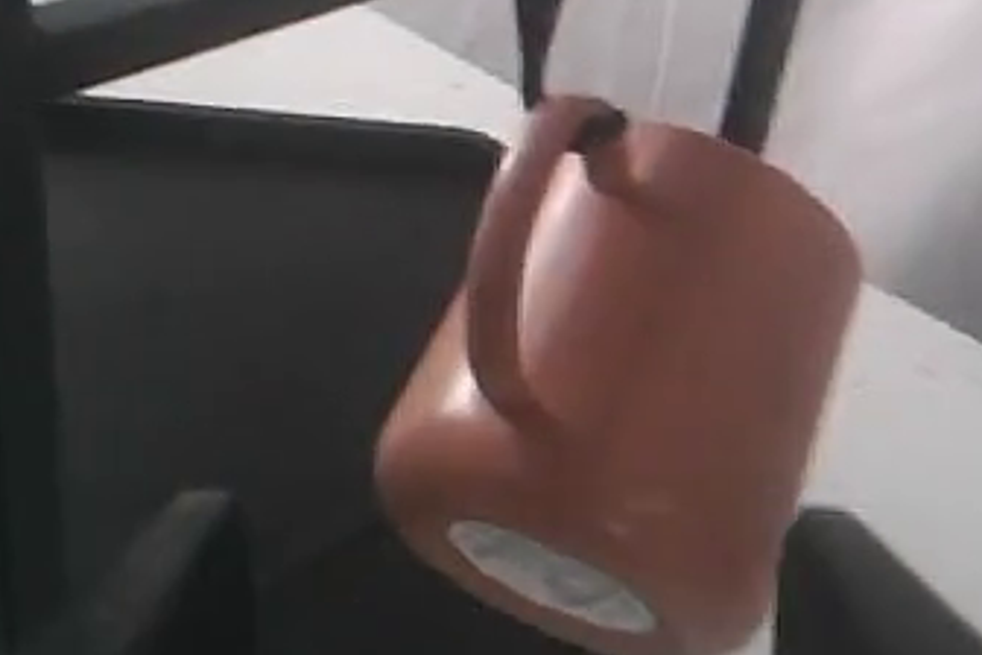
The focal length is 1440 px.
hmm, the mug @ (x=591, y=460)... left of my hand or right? right
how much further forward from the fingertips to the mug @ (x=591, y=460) about 0.146 metres
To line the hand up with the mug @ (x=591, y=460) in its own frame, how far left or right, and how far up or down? 0.017 metres to the right, then 0.069 metres down
